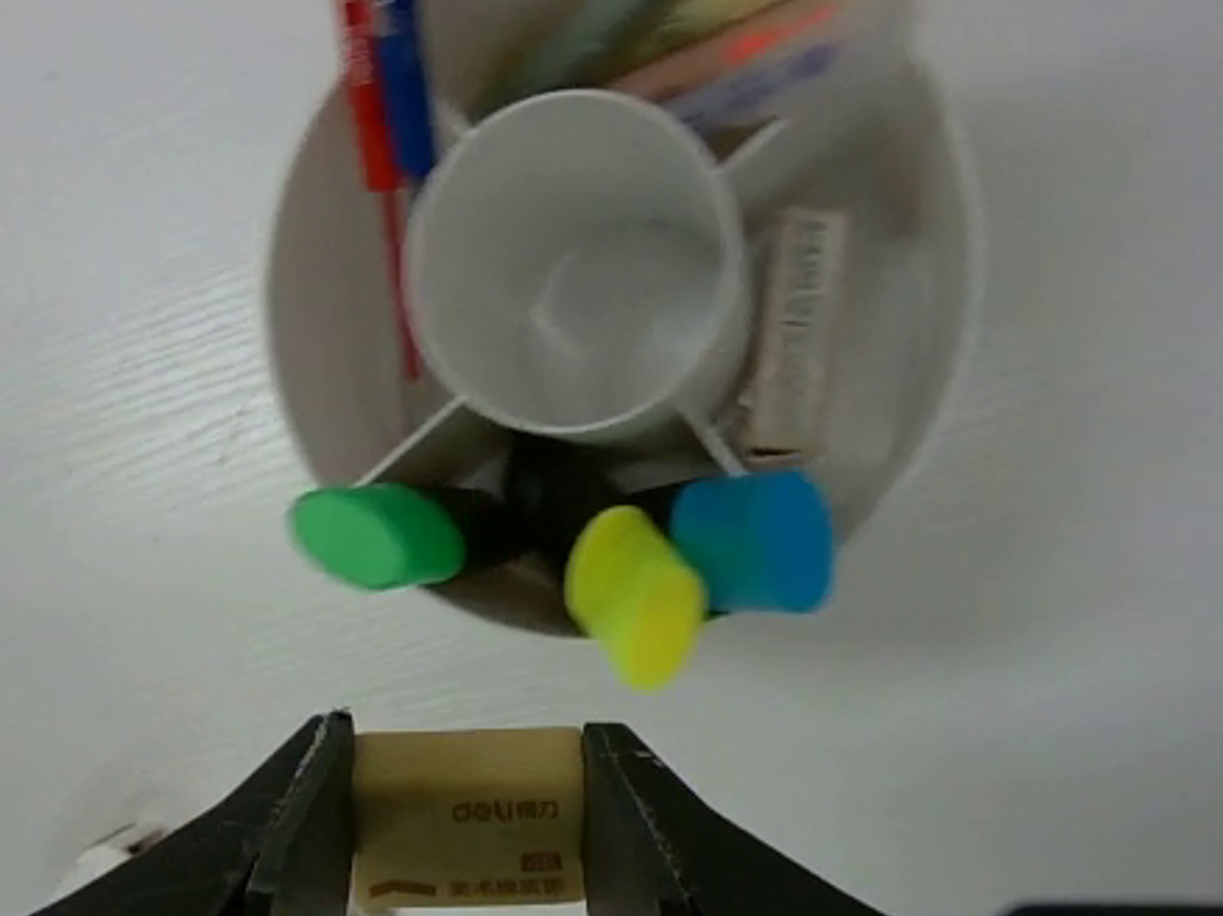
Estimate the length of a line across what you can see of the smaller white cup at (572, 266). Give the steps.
Real span ≈ 6.3 cm
Edges: (406, 266), (746, 266)
Apparent span = 746 − 406 = 340 px
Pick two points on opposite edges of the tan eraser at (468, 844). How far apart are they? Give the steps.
Real span ≈ 2.2 cm
Edges: (466, 733), (470, 906)
Apparent span = √((470 − 466)² + (906 − 733)²) = 173 px
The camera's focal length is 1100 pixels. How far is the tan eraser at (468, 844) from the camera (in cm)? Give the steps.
Distance from the camera = focal length × real span / apparent span = 1100 × 2.2 / 173 = 14.0 cm
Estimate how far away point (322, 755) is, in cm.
12.7
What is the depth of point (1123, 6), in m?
0.273
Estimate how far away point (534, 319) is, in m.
0.245
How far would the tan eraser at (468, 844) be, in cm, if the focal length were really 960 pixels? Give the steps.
Distance from the camera = focal length × real span / apparent span = 960 × 2.2 / 173 = 12.2 cm
